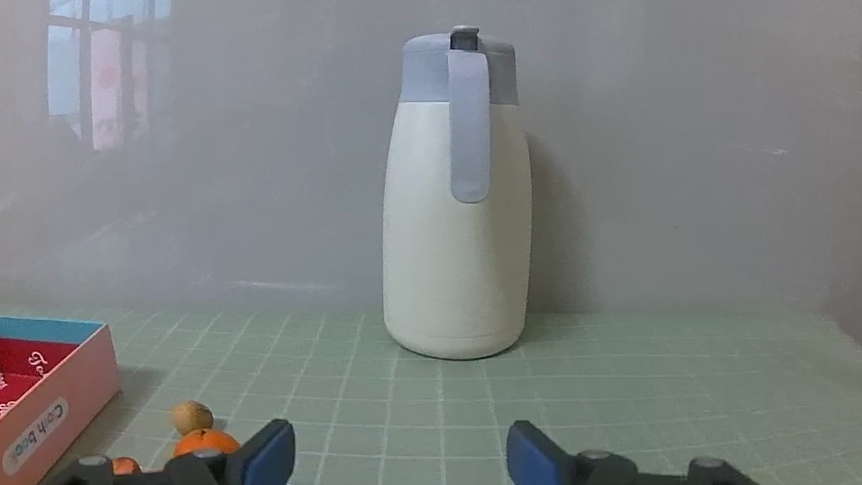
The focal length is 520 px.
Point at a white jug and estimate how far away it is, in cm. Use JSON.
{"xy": [457, 223], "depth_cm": 40.5}
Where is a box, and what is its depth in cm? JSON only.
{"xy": [29, 432], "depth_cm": 26.3}
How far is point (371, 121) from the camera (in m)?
0.513
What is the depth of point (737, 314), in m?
0.543
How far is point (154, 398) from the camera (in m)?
0.380
